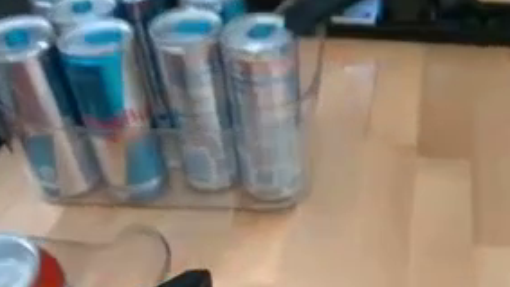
The breadth of the blue can at (x=96, y=46) is about 1.9 inches.
Seen from the camera, the blue can at (x=96, y=46) lies at a depth of 15.4 inches.
Measured end to end, the blue can at (x=96, y=46) is approximately 5.3 inches.
